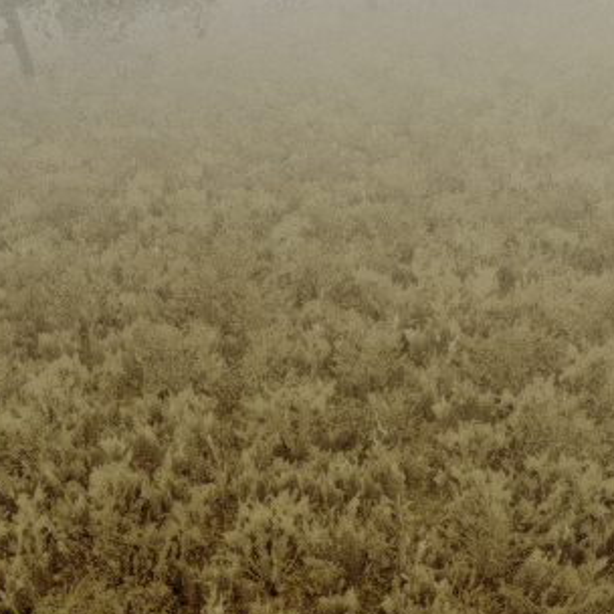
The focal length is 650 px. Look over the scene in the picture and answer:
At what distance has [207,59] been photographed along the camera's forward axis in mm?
20634

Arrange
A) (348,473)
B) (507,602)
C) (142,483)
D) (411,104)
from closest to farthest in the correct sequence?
(507,602) → (142,483) → (348,473) → (411,104)

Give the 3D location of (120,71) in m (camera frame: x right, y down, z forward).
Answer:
(-5.56, -6.79, 19.16)

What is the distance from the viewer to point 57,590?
12.6 feet

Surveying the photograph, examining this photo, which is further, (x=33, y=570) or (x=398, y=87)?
(x=398, y=87)

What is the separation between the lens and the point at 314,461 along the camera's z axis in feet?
15.0

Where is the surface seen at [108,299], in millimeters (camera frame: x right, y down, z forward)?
(-2130, -67, 6673)

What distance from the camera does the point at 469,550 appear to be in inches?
157

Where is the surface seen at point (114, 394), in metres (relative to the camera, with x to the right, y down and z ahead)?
(-1.75, 0.80, 5.58)

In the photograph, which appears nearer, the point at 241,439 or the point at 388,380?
the point at 241,439

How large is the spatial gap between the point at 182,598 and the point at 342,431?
1772 millimetres

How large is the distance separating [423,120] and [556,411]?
8222mm

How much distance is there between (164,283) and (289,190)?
8.76 ft

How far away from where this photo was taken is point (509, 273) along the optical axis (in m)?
7.29

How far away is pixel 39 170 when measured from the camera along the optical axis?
1112 centimetres

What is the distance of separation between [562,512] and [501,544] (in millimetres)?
634

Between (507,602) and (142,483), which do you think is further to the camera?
(142,483)

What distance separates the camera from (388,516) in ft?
14.2

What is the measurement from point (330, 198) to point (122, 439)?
5156mm

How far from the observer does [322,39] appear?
71.4 feet

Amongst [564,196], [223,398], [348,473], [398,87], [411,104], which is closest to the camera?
[348,473]

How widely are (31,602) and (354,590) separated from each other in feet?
6.68

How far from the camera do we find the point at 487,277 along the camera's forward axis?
261 inches
